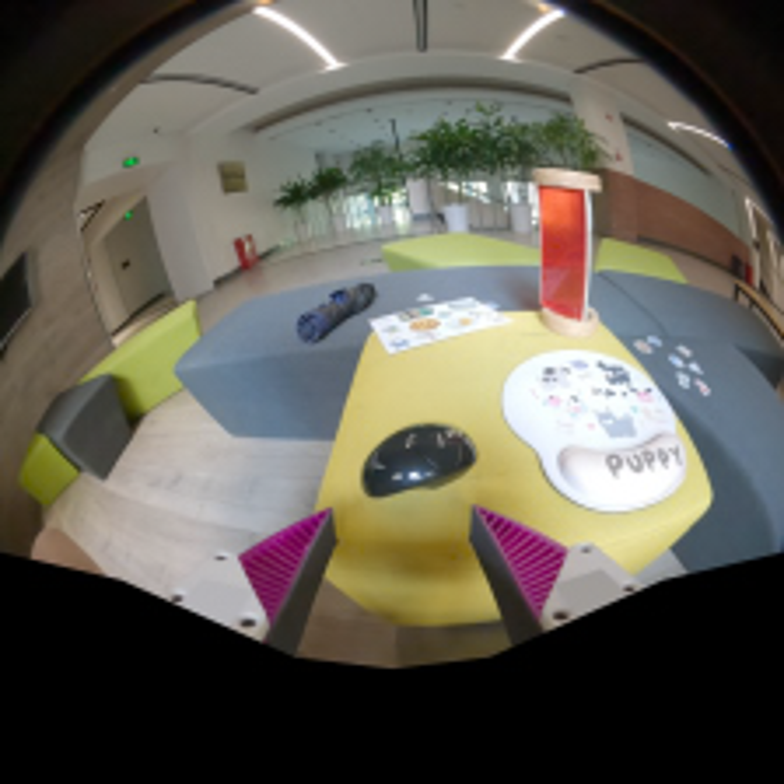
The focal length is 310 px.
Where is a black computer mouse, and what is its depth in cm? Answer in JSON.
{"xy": [418, 456], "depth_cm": 25.2}
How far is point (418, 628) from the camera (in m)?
0.45
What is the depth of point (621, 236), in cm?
309.9
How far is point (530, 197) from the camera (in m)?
3.66
